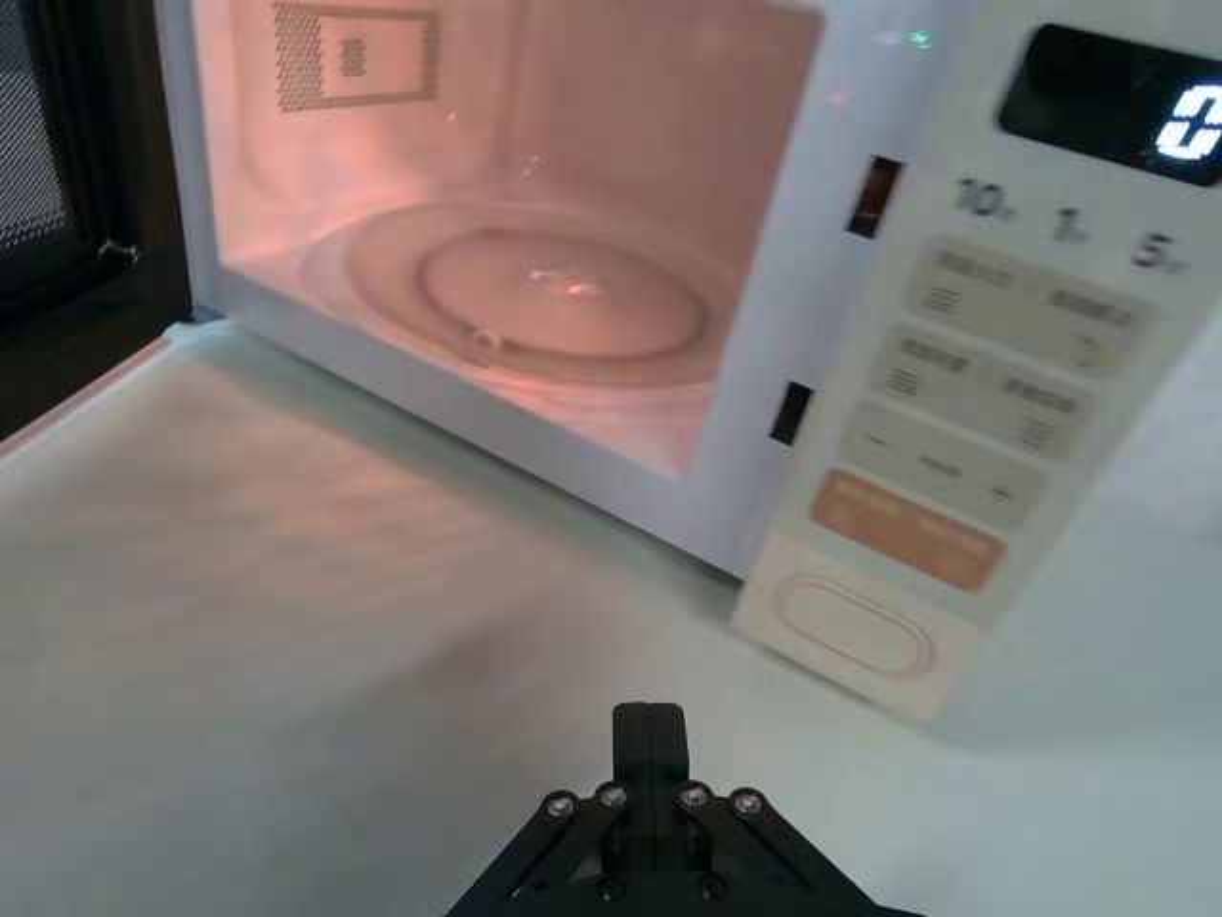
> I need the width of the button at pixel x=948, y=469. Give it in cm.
2.1 centimeters.
